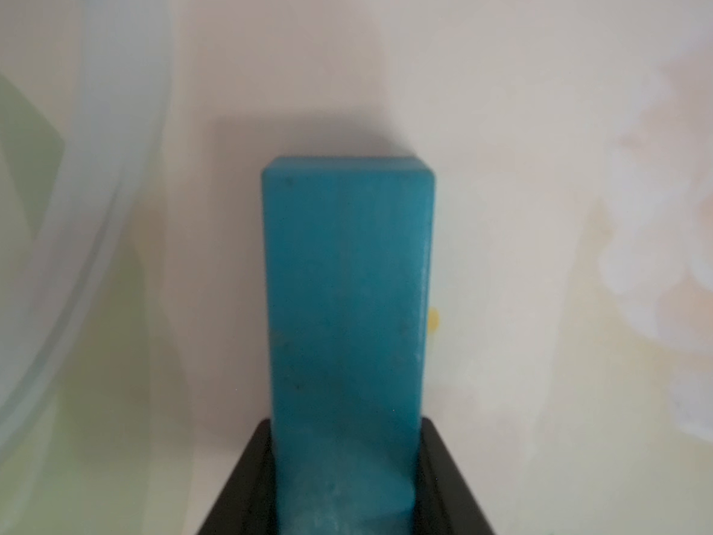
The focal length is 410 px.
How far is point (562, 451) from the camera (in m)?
0.099
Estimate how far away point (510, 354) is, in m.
0.093
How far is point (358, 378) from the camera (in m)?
0.080
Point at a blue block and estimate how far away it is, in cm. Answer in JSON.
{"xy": [347, 208], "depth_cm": 7.4}
